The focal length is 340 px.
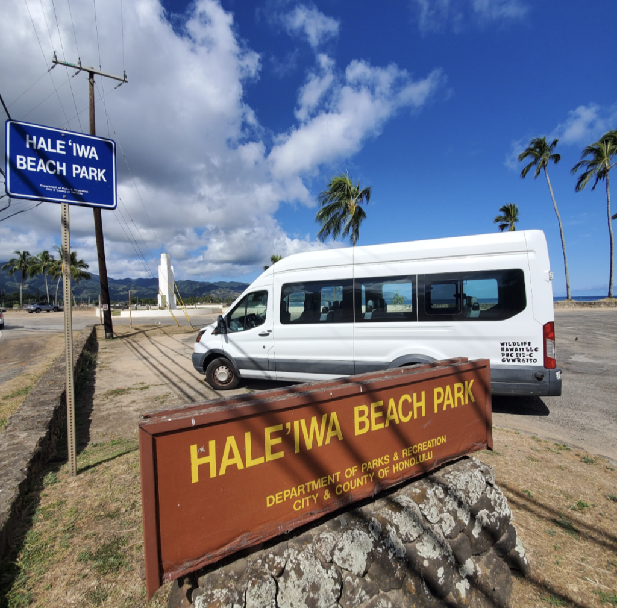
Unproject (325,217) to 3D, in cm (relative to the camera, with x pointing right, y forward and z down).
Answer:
(84, 1644, -423)

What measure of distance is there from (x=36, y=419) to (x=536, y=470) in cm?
551

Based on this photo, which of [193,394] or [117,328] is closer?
[193,394]

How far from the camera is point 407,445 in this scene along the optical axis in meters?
2.40

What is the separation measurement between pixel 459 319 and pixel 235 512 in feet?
13.9

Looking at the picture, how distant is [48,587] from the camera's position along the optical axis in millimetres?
2051

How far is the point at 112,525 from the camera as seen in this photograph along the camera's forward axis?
2617 millimetres

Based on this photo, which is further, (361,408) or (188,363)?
(188,363)

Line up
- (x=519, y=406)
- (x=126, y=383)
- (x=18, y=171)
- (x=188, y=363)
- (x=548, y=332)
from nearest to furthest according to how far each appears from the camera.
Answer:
(x=18, y=171), (x=548, y=332), (x=519, y=406), (x=126, y=383), (x=188, y=363)

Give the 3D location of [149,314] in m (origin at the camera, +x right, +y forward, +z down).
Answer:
(-14.76, 31.34, 0.95)

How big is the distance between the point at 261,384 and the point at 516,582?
5321 millimetres

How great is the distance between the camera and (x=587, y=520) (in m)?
2.71

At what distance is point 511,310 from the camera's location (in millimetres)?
4715

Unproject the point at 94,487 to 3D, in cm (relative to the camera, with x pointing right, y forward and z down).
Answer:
(-198, 312, 169)

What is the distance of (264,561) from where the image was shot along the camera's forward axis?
1.74 metres

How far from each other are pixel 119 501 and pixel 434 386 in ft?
9.31

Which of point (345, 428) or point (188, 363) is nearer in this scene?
point (345, 428)

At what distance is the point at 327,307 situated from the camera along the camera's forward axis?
5777mm

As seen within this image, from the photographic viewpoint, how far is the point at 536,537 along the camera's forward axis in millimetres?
2562

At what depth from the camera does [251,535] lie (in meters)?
1.79

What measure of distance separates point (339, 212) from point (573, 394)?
12114mm

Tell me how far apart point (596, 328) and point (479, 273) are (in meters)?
15.2

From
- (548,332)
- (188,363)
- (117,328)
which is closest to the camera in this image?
(548,332)
